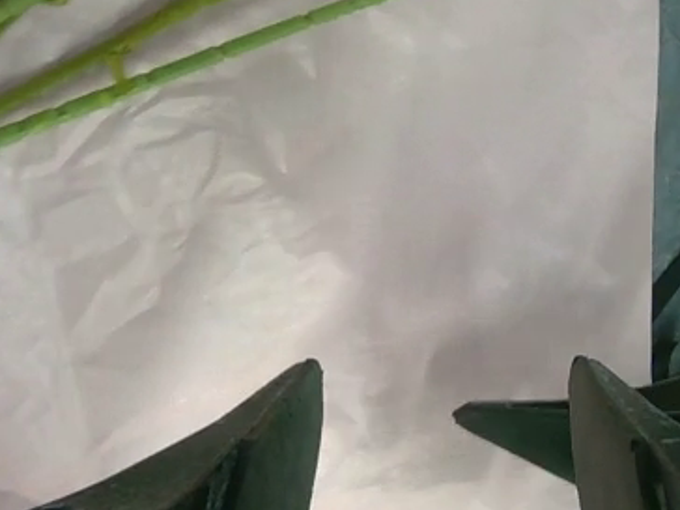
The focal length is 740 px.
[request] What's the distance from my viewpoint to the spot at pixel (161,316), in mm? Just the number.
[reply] 265
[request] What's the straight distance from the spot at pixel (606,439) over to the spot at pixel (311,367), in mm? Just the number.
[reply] 59
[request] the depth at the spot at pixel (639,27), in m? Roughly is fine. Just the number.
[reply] 0.32
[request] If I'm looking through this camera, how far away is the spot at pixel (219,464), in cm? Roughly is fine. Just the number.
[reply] 9
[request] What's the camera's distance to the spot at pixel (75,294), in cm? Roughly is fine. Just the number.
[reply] 25
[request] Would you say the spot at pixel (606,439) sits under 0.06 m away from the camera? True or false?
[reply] False.
